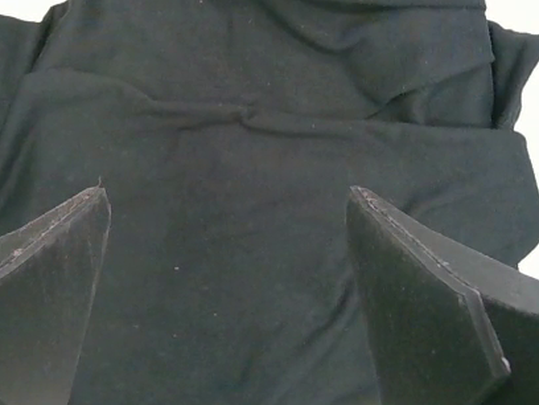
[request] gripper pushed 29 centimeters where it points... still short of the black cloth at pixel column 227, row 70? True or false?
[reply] false
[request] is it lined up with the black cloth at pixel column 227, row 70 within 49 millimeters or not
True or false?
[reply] false
